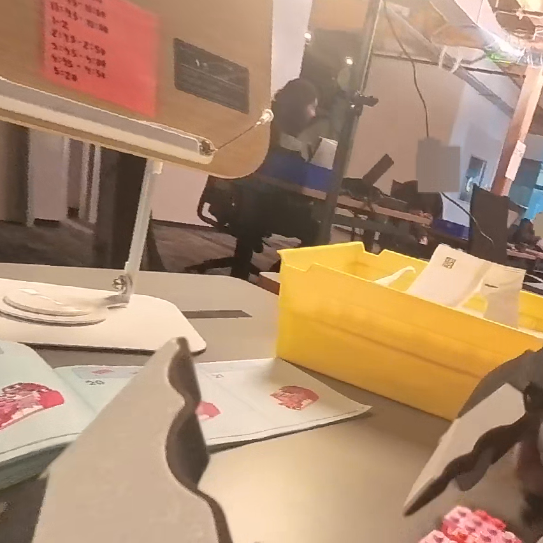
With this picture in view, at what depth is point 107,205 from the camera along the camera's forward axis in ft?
10.247

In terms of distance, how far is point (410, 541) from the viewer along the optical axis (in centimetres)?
24.7

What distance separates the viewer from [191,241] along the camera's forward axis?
473.5 cm

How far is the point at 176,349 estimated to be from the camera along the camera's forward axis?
12.8 centimetres

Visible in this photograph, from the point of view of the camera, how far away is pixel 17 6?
1.496 feet

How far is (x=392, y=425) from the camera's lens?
39.4cm

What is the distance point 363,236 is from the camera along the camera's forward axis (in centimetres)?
309.5

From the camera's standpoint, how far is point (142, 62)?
0.500 metres

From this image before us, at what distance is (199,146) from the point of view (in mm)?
496
